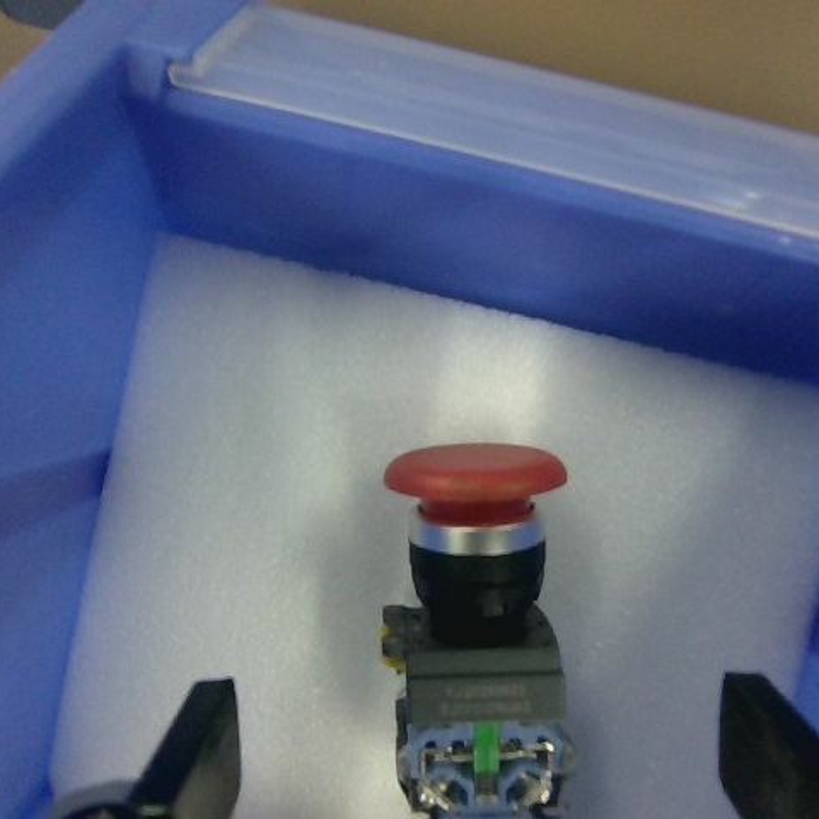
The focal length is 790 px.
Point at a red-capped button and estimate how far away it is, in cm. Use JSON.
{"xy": [471, 487], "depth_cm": 19.7}
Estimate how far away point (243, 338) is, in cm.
22.7
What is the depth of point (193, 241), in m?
0.23
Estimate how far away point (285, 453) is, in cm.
22.8
